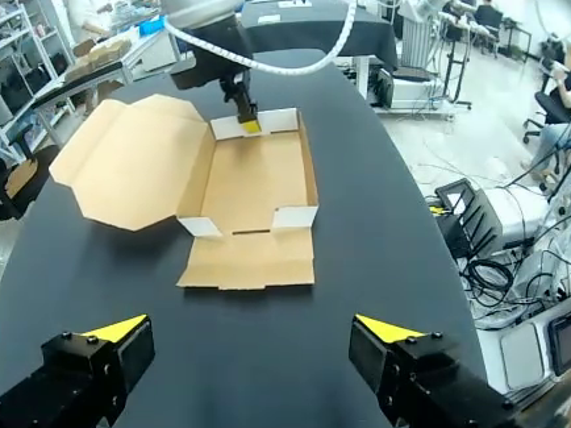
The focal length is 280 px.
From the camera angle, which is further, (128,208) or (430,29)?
(430,29)

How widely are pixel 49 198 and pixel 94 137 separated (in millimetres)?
251

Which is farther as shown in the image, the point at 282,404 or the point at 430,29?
the point at 430,29

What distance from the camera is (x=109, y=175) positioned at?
0.930 ft

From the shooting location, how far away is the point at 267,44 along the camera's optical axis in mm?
1078

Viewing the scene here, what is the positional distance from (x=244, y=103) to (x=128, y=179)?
0.620 ft

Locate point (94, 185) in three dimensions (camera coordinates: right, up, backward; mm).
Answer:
(-222, 37, -267)

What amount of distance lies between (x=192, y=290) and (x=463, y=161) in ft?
5.82

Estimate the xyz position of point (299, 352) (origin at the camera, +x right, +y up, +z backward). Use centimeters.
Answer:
(1.6, -12.7, -23.3)

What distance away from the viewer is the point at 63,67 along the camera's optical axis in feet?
7.42

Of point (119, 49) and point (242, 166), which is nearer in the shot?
point (242, 166)

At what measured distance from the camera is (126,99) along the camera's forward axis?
2.121 feet

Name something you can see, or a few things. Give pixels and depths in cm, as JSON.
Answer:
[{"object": "box", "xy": [244, 183], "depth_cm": 37.0}]

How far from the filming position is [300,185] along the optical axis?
1.187 ft

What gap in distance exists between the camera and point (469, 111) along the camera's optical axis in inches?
73.45

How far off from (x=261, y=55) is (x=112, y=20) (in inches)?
163.14

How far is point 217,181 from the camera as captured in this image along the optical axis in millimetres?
378

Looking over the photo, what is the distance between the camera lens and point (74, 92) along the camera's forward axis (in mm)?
1099
